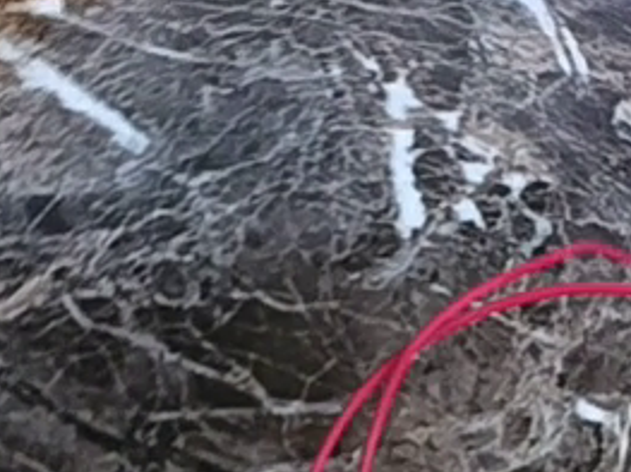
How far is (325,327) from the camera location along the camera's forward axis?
0.149m

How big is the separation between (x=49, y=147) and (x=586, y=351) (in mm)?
115

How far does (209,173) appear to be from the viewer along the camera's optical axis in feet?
0.514

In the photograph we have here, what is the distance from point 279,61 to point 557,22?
0.265 ft

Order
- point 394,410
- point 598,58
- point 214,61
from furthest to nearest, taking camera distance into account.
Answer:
point 598,58 > point 214,61 > point 394,410

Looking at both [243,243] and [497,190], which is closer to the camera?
[243,243]

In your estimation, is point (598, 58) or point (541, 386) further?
point (598, 58)

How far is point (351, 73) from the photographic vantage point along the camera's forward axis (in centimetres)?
17.8

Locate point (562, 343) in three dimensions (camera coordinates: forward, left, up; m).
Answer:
(0.163, -0.051, -0.021)

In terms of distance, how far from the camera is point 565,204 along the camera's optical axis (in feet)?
0.588

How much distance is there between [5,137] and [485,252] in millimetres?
98

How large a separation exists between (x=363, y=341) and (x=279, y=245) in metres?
0.024

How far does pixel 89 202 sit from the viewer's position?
0.482ft

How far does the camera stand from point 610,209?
0.183 metres

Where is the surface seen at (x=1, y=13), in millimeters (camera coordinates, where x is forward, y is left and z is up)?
(160, 65, 48)

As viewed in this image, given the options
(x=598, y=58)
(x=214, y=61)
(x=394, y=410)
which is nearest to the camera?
(x=394, y=410)

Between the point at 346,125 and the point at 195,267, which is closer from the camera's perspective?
the point at 195,267

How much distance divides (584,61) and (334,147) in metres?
0.080

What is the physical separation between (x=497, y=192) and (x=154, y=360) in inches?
3.25

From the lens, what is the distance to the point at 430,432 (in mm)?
146

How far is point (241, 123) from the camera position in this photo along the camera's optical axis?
0.164m

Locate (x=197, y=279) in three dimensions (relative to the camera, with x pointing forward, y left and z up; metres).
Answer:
(0.146, 0.021, -0.008)

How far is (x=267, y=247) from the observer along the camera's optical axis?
153mm
